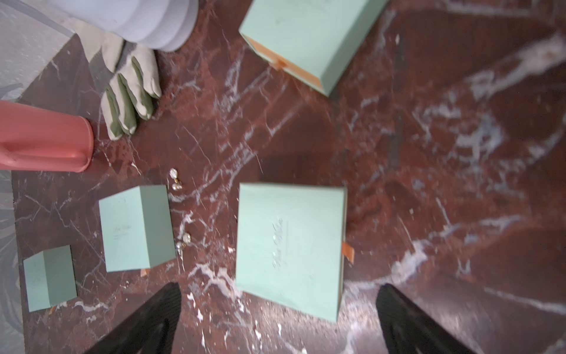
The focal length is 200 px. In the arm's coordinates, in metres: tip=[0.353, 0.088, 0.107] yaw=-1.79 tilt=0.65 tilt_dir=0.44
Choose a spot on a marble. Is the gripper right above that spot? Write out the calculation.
Marble: pixel (437, 129)
Where the gripper would land: (314, 250)
Error right in the picture ~ 0.087 m
Error up in the picture ~ 0.087 m
Picture right, in the arm's axes = (cos(yaw), sin(yaw)) = (cos(-1.79), sin(-1.79)) = (-0.217, -0.976)
Picture up, in the arm's axes = (-sin(yaw), cos(yaw)) = (0.976, -0.217)
Move = error right * picture right + error up * picture up = 0.087 * (-0.217, -0.976) + 0.087 * (0.976, -0.217) = (0.066, -0.104) m
Goal = tip + move = (0.353, 0.088) + (0.066, -0.104) = (0.419, -0.016) m
Distance to move = sqrt(0.066**2 + (-0.104)**2) = 0.123 m
Lined up (within 0.02 m)? 0.123 >= 0.02, so no
